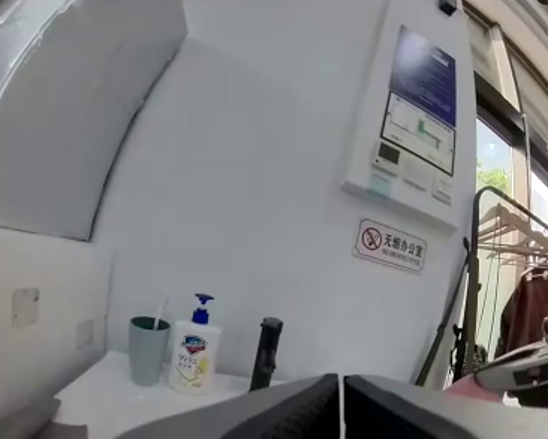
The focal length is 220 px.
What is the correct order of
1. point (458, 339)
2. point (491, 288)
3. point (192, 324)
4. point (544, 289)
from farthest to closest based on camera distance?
point (491, 288)
point (544, 289)
point (458, 339)
point (192, 324)

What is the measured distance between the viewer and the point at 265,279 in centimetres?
56.1

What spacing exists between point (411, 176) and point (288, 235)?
1.362 ft

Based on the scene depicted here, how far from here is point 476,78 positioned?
3.894 ft

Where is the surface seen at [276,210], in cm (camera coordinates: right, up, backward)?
(0.5, 2.3, -60.1)

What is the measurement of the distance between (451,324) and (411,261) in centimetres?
25.7

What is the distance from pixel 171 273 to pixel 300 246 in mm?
327

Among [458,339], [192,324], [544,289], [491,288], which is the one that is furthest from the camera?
[491,288]

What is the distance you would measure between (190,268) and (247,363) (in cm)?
27.2

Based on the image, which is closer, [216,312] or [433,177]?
[216,312]

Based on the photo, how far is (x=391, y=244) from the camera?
60.7 cm

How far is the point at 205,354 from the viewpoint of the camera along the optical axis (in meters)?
0.396

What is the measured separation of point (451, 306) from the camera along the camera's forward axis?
52.4 cm

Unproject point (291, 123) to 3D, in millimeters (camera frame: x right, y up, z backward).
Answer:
(41, 278, -658)

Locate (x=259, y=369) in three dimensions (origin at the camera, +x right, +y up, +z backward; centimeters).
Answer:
(-4.5, -30.5, -41.3)

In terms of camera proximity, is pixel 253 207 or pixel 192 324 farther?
pixel 253 207

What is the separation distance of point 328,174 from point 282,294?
354 mm

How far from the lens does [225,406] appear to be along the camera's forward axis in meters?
0.069

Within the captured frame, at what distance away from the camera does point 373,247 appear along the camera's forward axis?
60.1 centimetres

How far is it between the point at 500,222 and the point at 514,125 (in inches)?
57.31

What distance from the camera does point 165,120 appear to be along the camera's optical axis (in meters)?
0.634

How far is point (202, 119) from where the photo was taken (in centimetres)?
64.2

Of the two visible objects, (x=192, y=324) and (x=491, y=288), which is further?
(x=491, y=288)
